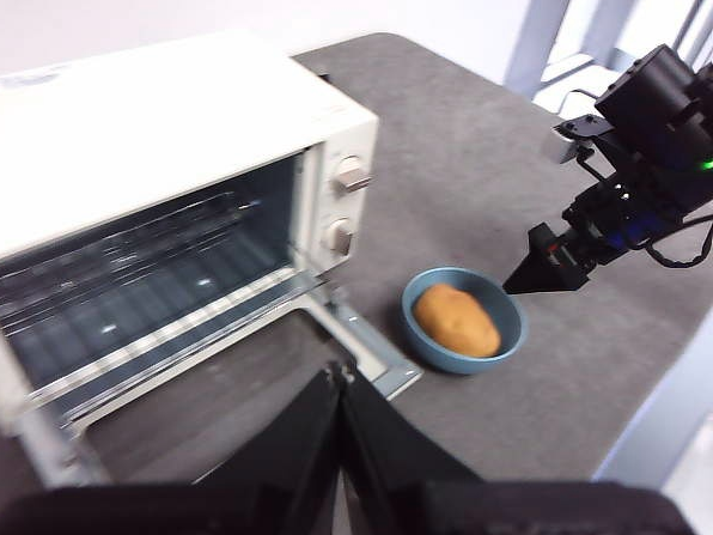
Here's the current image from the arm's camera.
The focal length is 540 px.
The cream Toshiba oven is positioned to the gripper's left.
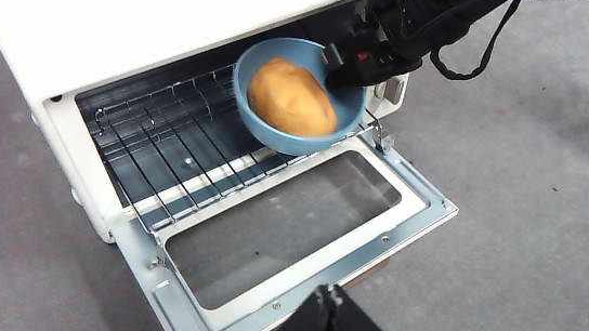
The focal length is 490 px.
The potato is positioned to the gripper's left.
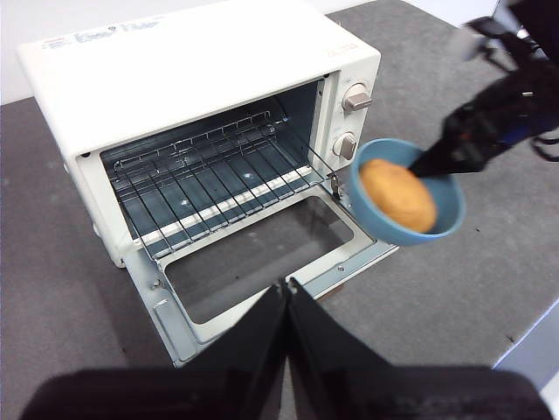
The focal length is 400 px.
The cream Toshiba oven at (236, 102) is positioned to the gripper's left.
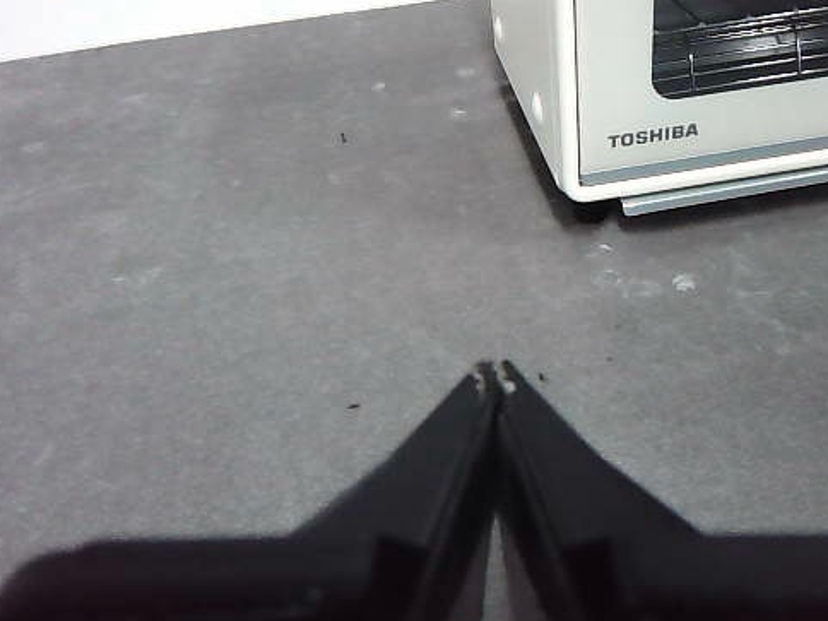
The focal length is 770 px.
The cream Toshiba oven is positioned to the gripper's right.
